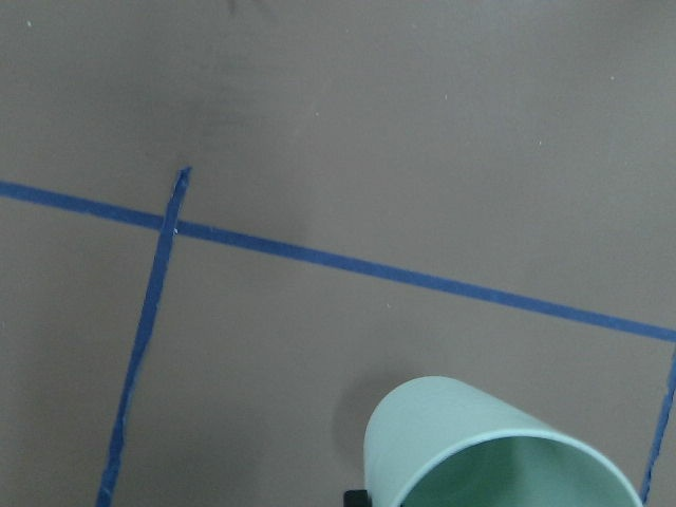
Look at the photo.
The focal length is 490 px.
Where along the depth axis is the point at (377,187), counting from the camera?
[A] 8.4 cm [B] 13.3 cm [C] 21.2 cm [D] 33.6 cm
D
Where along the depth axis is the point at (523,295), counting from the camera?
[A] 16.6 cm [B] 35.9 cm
B
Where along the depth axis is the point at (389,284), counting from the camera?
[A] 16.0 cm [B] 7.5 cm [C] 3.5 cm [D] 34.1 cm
D
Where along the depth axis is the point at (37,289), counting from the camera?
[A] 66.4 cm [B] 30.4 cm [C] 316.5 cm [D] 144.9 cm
B
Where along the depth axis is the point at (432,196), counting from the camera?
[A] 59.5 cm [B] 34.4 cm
B
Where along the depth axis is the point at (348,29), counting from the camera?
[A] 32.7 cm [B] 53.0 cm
A
